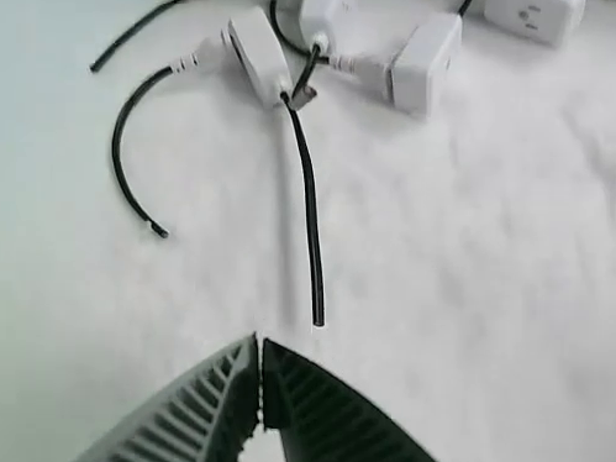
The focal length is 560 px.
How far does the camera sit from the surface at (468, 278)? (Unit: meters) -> 0.246
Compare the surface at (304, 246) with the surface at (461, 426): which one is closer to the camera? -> surface at (461, 426)
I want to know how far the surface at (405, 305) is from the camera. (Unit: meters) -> 0.243
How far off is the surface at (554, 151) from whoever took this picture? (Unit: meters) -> 0.265
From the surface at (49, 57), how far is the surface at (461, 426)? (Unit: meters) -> 0.295
